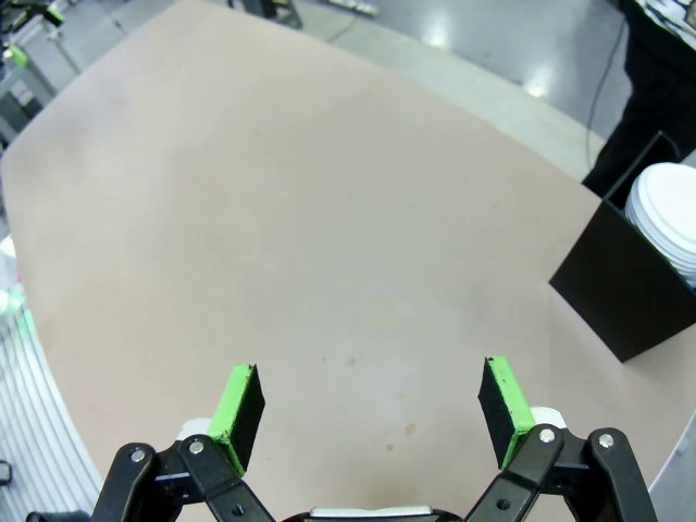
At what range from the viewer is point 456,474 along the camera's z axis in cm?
29.1

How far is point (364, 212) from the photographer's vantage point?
0.408 metres

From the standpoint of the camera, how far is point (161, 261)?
425 millimetres

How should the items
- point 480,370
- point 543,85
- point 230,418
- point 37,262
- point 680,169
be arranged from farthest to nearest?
point 543,85
point 37,262
point 480,370
point 680,169
point 230,418

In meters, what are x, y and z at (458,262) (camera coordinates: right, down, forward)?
(0.105, -0.007, 0.369)

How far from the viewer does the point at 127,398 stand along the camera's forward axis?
0.361 metres

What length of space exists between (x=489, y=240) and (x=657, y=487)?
306 millimetres

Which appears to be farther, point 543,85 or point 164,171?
point 543,85

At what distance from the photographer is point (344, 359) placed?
1.140 feet

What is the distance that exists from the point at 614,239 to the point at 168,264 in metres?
0.436

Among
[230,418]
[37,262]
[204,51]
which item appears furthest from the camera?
[204,51]

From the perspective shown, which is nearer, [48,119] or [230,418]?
[230,418]

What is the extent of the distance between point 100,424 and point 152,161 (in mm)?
357

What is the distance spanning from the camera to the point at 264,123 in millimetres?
490

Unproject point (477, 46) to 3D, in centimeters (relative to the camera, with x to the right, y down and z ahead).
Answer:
(64.1, -111.0, 167.2)

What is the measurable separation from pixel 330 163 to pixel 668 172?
0.346 m

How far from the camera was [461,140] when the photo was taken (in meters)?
0.429

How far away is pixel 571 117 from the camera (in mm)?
1410

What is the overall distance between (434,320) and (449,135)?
225mm

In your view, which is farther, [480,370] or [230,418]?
[480,370]

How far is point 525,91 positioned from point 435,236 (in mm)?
1518

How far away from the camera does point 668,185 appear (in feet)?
0.694

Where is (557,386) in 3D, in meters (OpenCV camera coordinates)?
(0.184, 0.103, 0.305)
